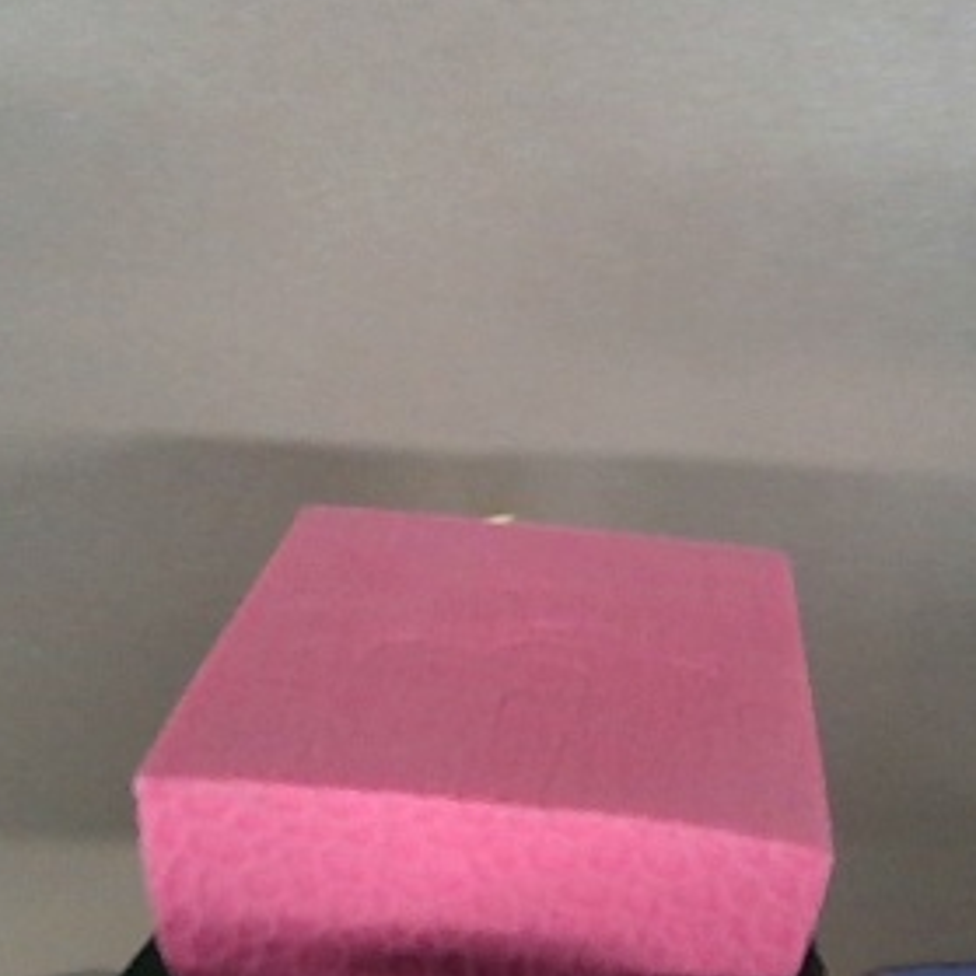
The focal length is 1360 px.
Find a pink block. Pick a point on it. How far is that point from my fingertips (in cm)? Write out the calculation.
Where the fingertips would meet: pixel (499, 954), depth ≈ 16.4 cm
Pink block: pixel (484, 820), depth ≈ 11.3 cm
Forward = object depth − fingertip depth = 11.3 − 16.4 = -5.1 cm
Right of the fingertips ≈ 0.2 cm
Down from the fingertips ≈ -3.1 cm
Straight-line distance = √(forward² + right² + down²) = √((-5.1)² + 0.2² + (-3.1)²) = 6.0 cm
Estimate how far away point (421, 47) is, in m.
0.214
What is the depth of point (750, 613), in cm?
15.0
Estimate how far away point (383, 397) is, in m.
0.228
